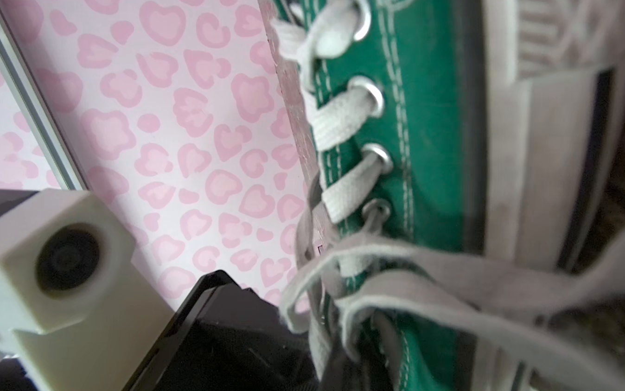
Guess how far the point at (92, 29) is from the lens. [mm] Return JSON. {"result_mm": 573}
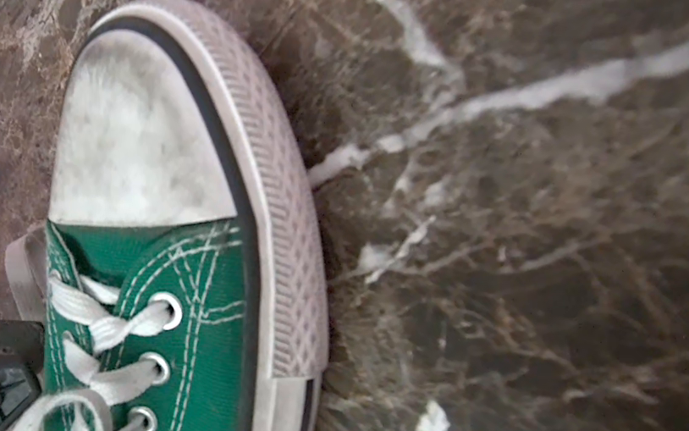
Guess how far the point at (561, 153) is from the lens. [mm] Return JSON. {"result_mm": 134}
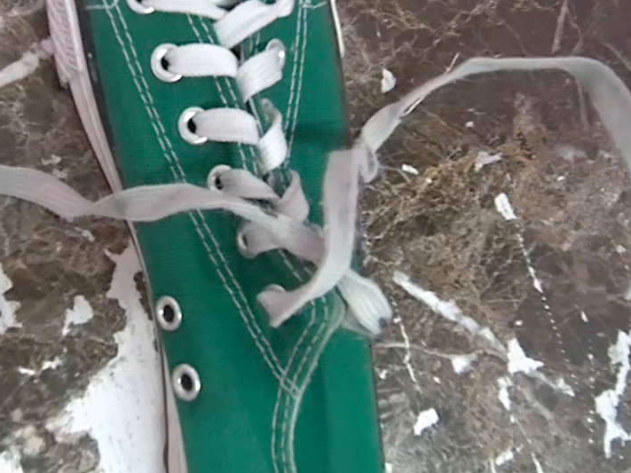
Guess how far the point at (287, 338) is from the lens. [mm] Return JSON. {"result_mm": 160}
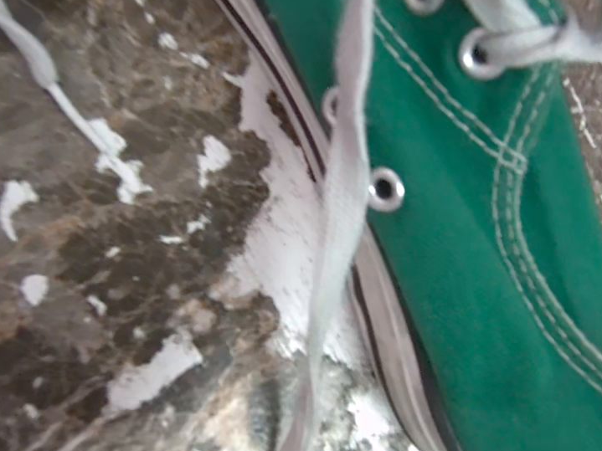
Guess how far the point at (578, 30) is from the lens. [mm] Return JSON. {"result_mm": 107}
